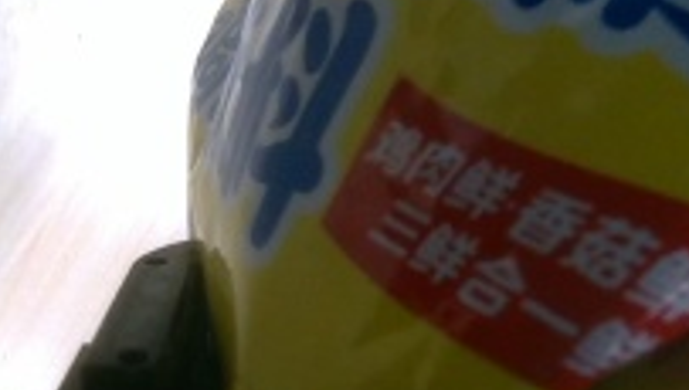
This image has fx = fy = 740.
In this image, the depth of the surface at x=62, y=5 is roughly 23 centimeters.
The range from the camera to the surface at x=269, y=161 is 7 centimeters.
The range from the camera to the surface at x=69, y=127 is 28 centimeters.
From the viewpoint of this photo, the surface at x=660, y=300 is 5 centimeters away.
